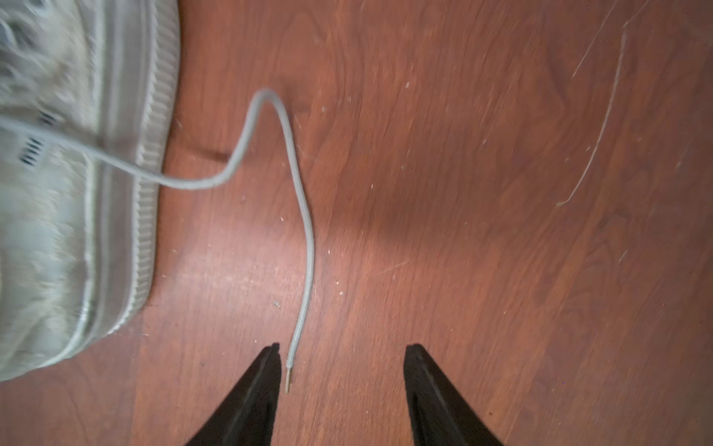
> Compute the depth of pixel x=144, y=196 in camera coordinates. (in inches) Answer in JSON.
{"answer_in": 6.1}
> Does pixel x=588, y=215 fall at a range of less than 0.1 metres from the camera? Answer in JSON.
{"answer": false}
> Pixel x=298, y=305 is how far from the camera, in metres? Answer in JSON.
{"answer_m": 0.182}
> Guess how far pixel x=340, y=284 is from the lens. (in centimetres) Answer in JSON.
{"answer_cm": 18.3}
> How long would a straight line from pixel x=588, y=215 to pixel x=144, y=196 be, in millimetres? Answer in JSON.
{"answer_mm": 316}
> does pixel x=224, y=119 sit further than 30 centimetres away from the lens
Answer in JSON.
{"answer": false}
